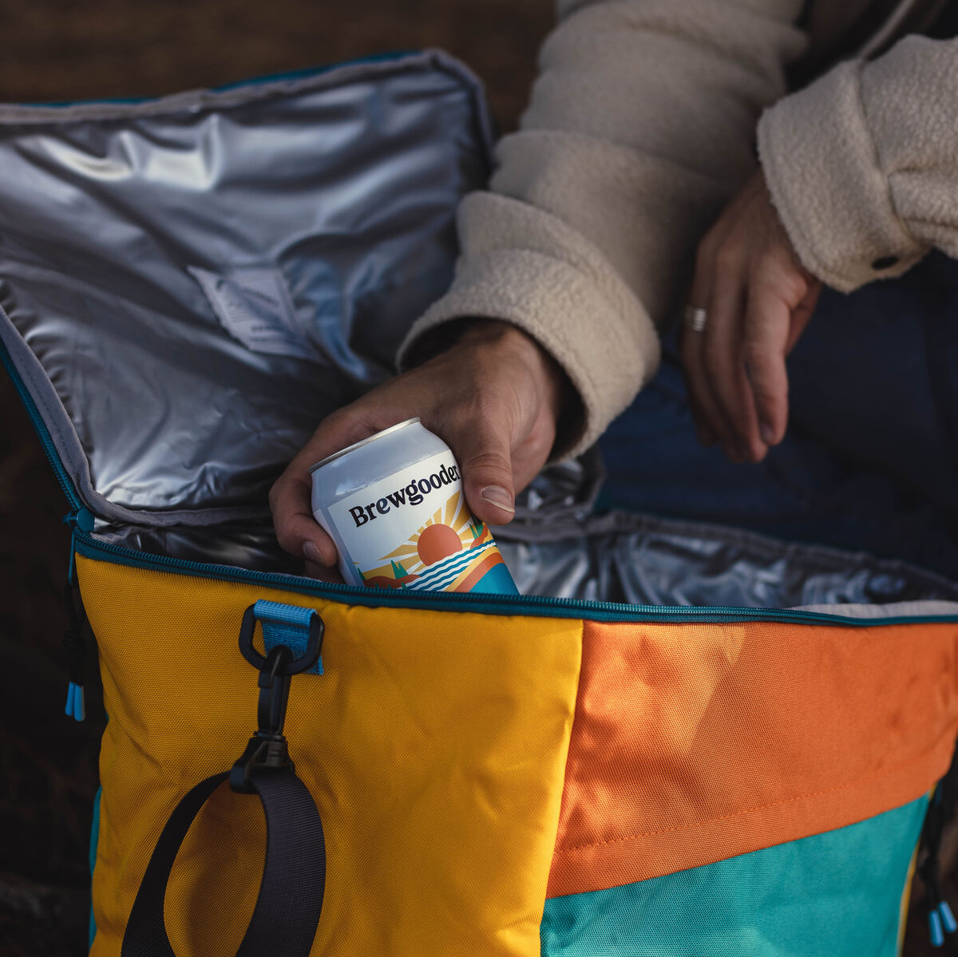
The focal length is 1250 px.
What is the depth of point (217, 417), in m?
0.639
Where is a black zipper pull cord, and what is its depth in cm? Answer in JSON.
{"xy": [75, 654], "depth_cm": 60.2}
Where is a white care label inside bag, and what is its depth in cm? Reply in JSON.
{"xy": [255, 310], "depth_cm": 69.7}
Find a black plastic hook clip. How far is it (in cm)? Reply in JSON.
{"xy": [272, 698], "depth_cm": 51.4}
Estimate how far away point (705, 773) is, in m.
0.537
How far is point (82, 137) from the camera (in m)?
0.689
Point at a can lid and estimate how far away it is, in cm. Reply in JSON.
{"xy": [362, 443], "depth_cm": 56.1}
